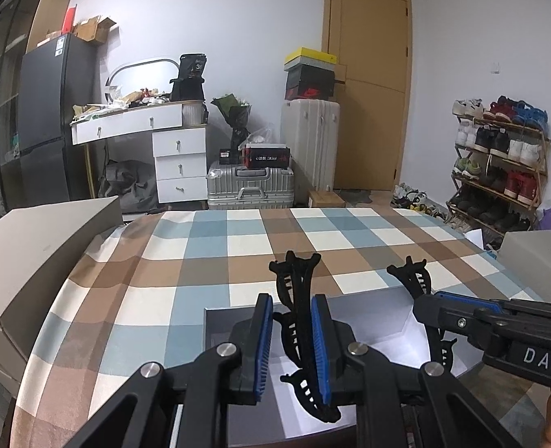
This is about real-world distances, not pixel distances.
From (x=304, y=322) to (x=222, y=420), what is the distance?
0.067 m

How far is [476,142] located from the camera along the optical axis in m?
1.049

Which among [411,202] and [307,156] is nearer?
[307,156]

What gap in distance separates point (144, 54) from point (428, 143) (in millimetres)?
2446

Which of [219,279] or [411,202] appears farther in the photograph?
[411,202]

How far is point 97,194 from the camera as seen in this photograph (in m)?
1.510

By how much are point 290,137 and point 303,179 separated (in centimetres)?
30.3

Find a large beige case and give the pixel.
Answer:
[18,263]

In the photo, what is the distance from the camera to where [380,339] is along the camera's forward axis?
200 mm

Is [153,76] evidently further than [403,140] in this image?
No

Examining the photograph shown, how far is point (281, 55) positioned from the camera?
1.628 metres

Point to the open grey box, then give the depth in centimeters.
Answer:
[377,320], 19.4 centimeters

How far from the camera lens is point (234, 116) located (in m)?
1.608

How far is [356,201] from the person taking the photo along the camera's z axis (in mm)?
1934

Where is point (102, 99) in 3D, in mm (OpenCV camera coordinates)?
(-1416, -1031, 1492)

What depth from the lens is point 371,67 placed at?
178.5 cm

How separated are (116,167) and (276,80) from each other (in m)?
1.357

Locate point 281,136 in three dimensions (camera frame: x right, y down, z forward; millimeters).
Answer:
(39, -668, 1846)

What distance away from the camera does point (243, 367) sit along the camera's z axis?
71mm
